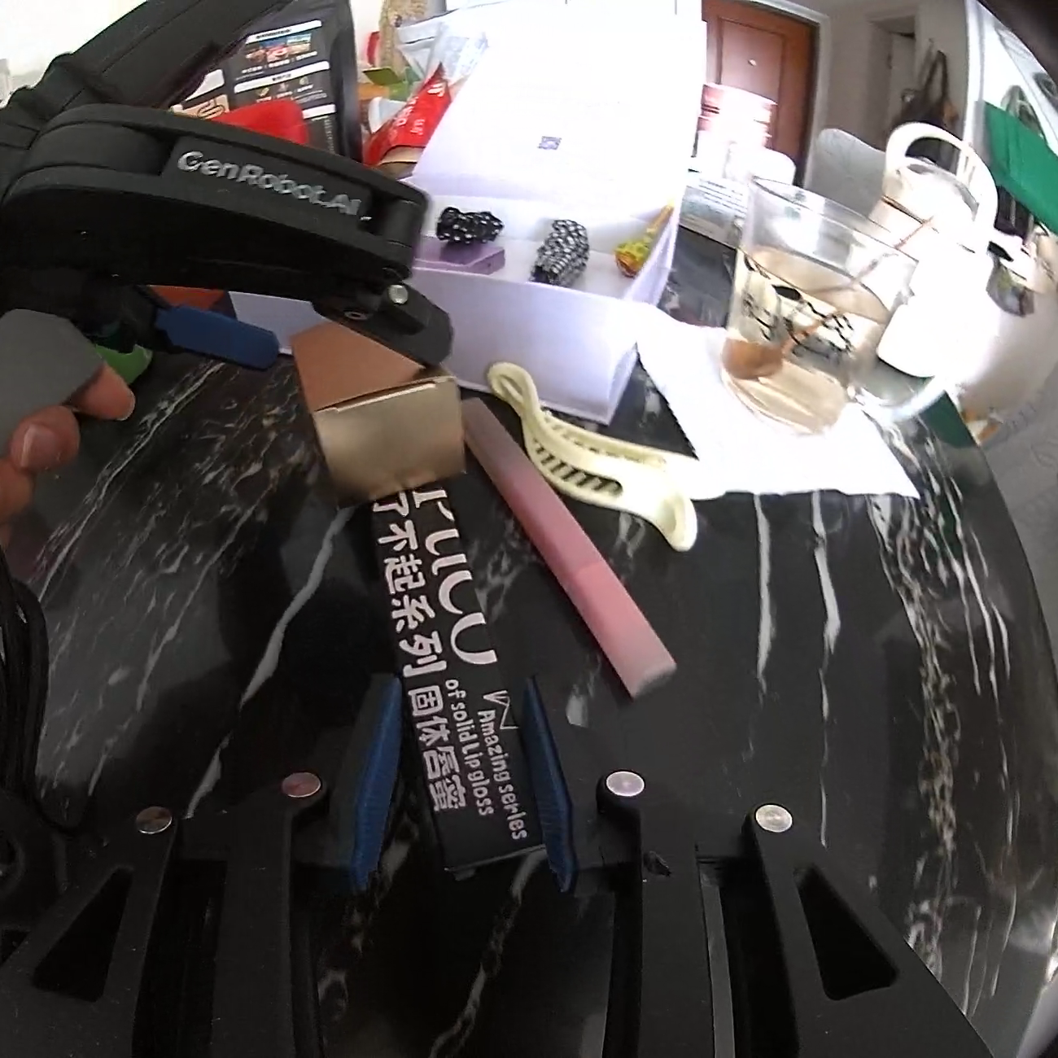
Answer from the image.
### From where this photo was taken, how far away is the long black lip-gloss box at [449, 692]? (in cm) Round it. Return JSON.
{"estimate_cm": 13}

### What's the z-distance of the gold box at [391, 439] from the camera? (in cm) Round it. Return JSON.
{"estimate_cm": 15}

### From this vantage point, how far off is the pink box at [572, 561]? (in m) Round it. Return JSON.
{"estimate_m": 0.15}

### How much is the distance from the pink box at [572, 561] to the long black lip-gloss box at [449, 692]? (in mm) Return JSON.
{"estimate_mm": 54}

